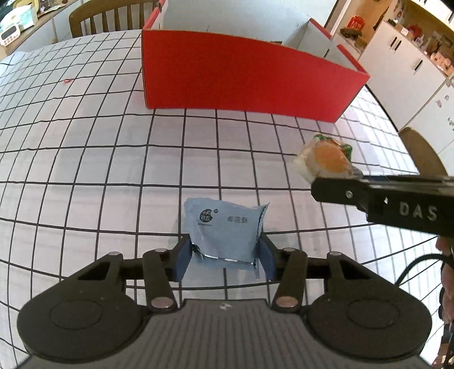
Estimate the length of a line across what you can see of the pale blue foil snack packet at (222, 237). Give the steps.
Actual span: about 5.0 cm
Edges: (219, 267), (226, 201)
Apparent span = sqrt((226 - 219)^2 + (267 - 201)^2) = 66 px
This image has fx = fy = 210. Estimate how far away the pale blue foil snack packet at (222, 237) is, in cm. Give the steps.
Depth = focal length * actual span / apparent span = 210 * 5.0 / 66 = 15.9 cm
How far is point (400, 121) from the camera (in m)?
1.458
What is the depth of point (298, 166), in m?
0.175
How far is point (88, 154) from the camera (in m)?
0.198
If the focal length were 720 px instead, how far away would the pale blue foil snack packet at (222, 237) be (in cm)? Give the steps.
Depth = focal length * actual span / apparent span = 720 * 5.0 / 66 = 54.5 cm
